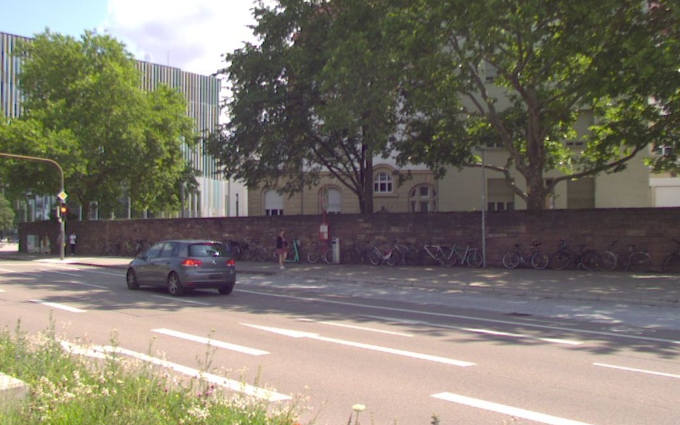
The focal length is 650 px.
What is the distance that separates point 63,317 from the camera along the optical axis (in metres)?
12.1

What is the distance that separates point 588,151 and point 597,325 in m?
18.4

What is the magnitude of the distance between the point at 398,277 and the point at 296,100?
10413 millimetres

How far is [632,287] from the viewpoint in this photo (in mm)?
18456

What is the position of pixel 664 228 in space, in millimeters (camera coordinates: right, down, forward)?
(10979, 505, 22837)

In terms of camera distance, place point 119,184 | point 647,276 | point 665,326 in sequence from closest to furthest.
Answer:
1. point 665,326
2. point 647,276
3. point 119,184

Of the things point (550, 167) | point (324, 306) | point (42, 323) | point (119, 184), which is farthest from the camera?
point (119, 184)

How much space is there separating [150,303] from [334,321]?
17.1 ft

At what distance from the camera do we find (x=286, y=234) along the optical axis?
31878 mm

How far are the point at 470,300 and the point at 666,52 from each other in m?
7.76

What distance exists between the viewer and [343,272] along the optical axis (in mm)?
25703

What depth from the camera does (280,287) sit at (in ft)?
72.9

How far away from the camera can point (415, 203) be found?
49.8m

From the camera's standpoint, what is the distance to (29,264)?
39.6 metres

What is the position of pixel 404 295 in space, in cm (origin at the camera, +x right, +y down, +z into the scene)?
(184, 232, 1916)

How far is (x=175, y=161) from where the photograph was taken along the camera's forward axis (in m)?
46.8

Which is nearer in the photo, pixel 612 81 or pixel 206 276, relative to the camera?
pixel 206 276

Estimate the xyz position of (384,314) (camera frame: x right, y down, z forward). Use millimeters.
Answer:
(944, 2144, 14287)

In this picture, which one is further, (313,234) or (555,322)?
(313,234)

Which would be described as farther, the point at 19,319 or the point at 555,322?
the point at 555,322

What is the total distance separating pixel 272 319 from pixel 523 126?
71.5ft

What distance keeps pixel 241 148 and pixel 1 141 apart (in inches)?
792

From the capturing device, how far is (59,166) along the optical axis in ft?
130
